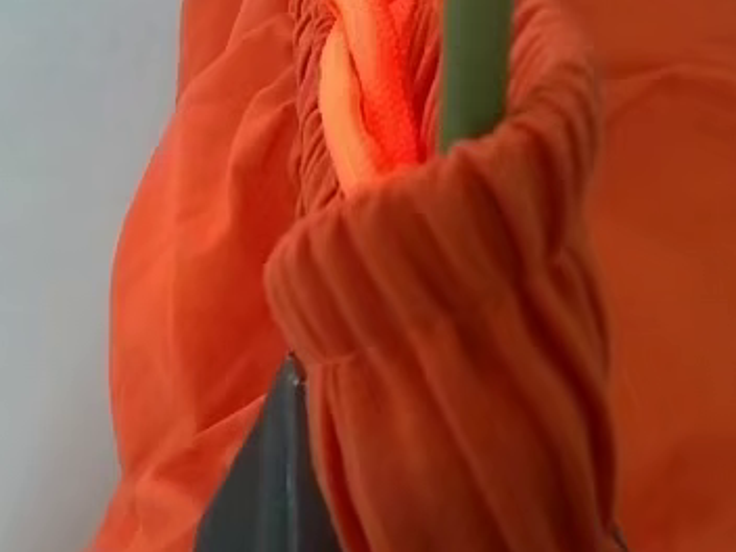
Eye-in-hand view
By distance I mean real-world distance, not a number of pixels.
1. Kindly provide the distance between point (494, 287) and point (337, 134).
21 mm
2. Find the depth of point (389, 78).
81 mm
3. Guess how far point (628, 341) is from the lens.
189 mm
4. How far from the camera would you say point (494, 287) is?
71 mm
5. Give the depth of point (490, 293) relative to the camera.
71 mm
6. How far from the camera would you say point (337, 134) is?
79 mm
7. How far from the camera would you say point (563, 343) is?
73 mm
